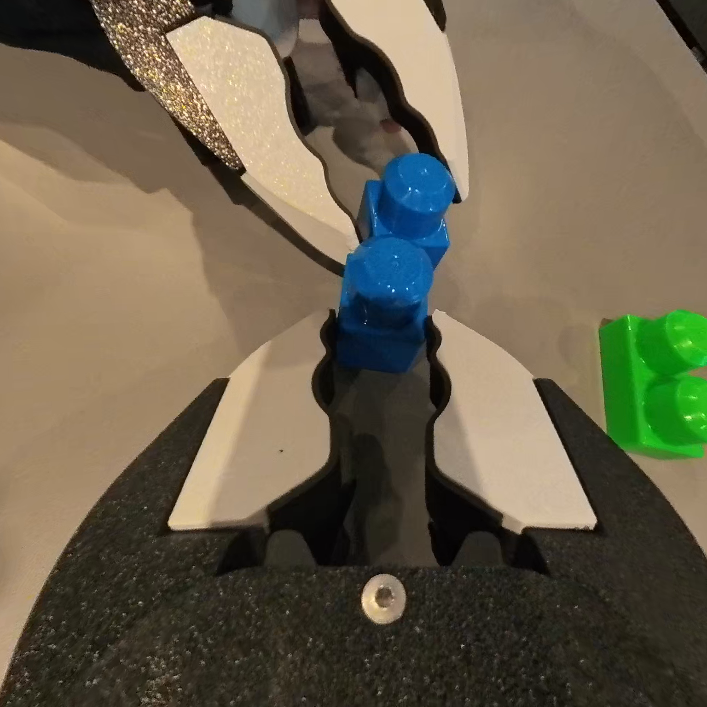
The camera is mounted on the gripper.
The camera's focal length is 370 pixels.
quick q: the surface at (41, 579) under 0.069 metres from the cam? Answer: No.
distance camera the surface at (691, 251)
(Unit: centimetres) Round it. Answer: 22 centimetres.
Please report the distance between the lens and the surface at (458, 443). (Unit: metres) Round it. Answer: 0.07 metres.
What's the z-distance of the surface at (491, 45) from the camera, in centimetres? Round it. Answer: 26 centimetres.
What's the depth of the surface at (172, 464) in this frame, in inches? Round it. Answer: 3 inches.
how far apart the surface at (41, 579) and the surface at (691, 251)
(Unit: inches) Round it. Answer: 14 inches.
